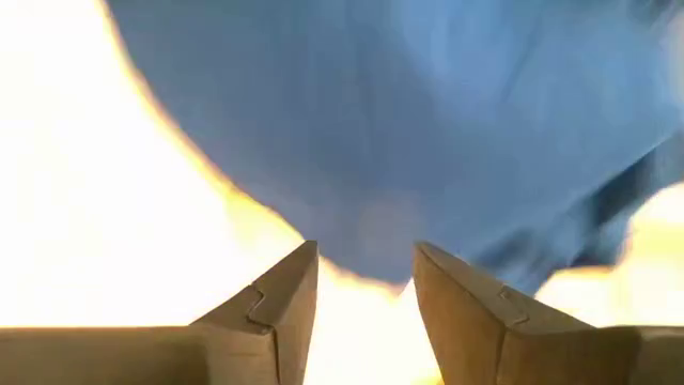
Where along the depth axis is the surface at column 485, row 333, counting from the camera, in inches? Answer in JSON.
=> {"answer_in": 2.7}
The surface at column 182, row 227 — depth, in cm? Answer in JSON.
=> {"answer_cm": 17.4}
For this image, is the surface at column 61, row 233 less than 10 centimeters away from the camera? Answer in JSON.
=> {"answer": false}
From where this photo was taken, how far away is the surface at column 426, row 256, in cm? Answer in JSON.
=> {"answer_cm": 9.8}
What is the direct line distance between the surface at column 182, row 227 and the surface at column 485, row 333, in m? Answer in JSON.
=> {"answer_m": 0.152}
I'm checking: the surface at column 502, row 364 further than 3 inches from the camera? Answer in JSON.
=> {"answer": false}
